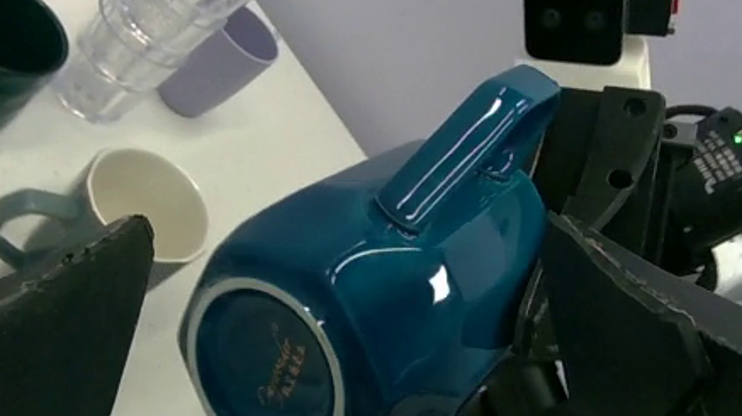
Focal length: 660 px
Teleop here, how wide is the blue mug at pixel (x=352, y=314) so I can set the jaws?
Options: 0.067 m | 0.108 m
0.067 m

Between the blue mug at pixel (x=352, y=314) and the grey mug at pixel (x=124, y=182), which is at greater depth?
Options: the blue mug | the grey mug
the grey mug

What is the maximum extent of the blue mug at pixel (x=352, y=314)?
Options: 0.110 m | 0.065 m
0.110 m

